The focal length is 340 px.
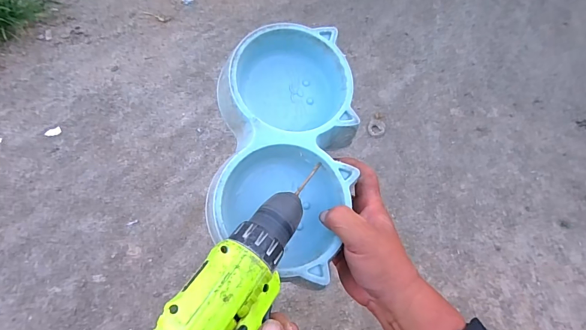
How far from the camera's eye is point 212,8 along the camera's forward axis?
1.349 m

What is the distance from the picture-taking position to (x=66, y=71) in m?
1.111

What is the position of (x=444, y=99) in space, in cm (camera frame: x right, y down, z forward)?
(54.8, -23.4, 123.1)

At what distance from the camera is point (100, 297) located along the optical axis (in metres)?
0.794

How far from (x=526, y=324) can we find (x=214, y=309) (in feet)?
2.973

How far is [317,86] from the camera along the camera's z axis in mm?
385

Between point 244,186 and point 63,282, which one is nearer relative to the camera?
point 244,186

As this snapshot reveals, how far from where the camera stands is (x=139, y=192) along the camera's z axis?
0.944 meters

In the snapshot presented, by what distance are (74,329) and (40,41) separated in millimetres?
940

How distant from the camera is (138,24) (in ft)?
4.139

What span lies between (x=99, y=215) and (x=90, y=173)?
0.447 feet

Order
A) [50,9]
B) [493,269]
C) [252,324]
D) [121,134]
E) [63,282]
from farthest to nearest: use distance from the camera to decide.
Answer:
[50,9]
[121,134]
[493,269]
[63,282]
[252,324]

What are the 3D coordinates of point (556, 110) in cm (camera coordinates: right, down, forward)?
(95.8, -19.9, 124.2)

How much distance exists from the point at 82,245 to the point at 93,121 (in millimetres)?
384

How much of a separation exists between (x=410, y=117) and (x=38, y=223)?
1141 mm

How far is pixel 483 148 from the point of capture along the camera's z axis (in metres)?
1.119

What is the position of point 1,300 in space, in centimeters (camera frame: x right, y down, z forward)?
(-66.3, 30.9, 77.7)

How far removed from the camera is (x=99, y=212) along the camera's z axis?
904 millimetres

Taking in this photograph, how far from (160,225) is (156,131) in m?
0.308

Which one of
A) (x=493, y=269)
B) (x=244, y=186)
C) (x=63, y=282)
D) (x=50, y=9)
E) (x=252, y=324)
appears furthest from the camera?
(x=50, y=9)

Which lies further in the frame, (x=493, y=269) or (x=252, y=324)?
(x=493, y=269)

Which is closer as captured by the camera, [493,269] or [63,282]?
[63,282]

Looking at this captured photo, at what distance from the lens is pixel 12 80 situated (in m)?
1.059
